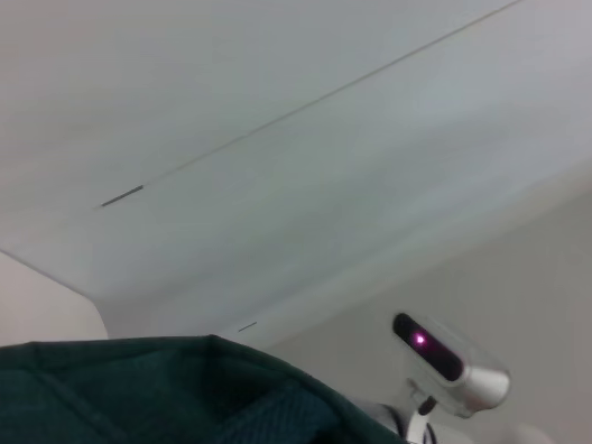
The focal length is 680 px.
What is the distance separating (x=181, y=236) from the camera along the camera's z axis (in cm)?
76.9

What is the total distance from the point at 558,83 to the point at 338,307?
734mm

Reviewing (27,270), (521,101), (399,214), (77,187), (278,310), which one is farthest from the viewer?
(278,310)

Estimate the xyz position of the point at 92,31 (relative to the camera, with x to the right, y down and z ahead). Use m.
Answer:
(-0.127, -0.119, 0.429)

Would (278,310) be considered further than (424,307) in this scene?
No

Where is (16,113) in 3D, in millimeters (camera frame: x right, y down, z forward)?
(-192, -74, 467)

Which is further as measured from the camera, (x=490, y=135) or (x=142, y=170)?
(x=490, y=135)

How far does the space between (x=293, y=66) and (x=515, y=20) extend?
234 millimetres

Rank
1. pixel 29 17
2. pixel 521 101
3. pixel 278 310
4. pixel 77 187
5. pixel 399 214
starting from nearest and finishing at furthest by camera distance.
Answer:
pixel 29 17, pixel 77 187, pixel 521 101, pixel 399 214, pixel 278 310

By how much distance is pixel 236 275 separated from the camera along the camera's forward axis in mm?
973

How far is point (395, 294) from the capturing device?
1487 millimetres

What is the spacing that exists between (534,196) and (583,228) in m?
0.24

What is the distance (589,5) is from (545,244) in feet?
2.79

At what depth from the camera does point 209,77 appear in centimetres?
52.3

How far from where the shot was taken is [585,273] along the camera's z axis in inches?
56.41

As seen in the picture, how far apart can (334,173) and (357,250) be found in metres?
0.34

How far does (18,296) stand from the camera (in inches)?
24.45

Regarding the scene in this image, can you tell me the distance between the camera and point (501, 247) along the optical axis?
4.824 ft

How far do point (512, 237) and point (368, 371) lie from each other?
0.42 m

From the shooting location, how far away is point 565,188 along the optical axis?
1330 millimetres

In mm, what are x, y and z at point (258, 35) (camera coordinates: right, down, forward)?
(-28, -137, 502)

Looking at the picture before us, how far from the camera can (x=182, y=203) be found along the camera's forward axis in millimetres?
696
